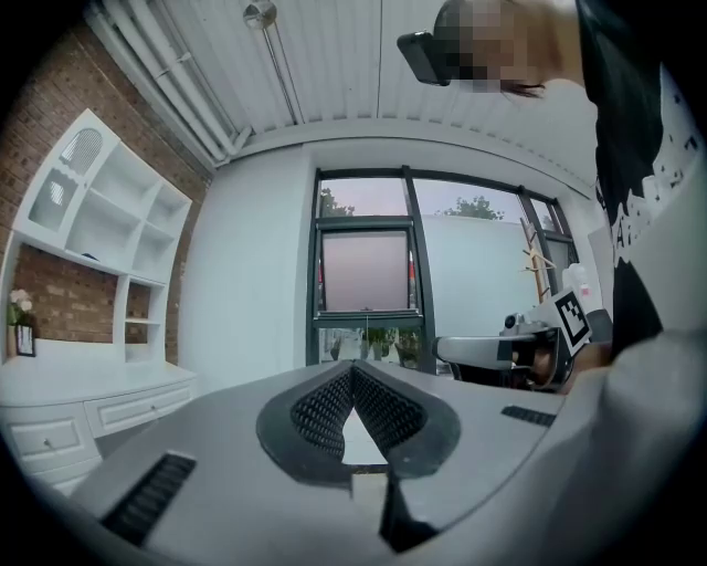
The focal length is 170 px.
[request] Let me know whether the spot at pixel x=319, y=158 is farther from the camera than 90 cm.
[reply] Yes
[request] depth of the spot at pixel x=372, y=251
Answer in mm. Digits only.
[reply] 1429
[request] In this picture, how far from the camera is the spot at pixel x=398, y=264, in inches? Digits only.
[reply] 55.2
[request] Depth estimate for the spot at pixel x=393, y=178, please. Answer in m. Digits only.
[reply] 1.605
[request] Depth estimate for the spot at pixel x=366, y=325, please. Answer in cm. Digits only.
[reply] 120.2
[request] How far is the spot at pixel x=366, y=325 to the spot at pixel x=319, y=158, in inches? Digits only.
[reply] 65.7
